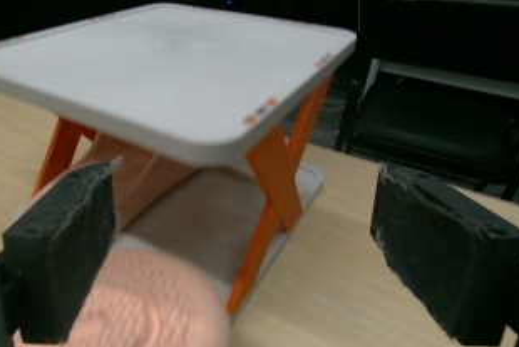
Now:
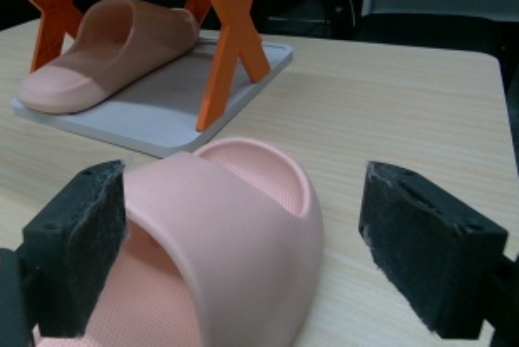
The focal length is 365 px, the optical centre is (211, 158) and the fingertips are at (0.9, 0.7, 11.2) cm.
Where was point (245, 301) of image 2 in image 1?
out of view
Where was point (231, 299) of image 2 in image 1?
out of view
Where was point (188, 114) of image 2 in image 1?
[214, 279]
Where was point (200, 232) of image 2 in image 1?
out of view
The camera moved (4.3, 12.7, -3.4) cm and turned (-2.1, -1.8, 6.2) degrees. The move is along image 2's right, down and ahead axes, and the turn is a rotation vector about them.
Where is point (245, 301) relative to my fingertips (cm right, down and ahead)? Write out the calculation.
Same point in image 1: out of view, so can't triangulate
Depth ≈ 13.6 cm
Right of the camera = (x - centre x) × depth / focal length = (245 - 211) × 13.6 / 365 = 1.3 cm
Down from the camera = (y - centre y) × depth / focal length = (301 - 158) × 13.6 / 365 = 5.3 cm
Offset = (right, down, depth) - fingertips = (1.3, 5.3, 13.6) - (0.9, 0.7, 11.2) = (0.4, 4.6, 2.4) cm
If I closed now, would that point be between the fingertips? no
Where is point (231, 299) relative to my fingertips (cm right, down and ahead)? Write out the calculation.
Same point in image 1: out of view, so can't triangulate
Depth ≈ 12.9 cm
Right of the camera = (x - centre x) × depth / focal length = (231 - 211) × 12.9 / 365 = 0.7 cm
Down from the camera = (y - centre y) × depth / focal length = (299 - 158) × 12.9 / 365 = 5.0 cm
Offset = (right, down, depth) - fingertips = (0.7, 5.0, 12.9) - (0.9, 0.7, 11.2) = (-0.2, 4.3, 1.7) cm
If I closed now, would that point be between the fingertips? no
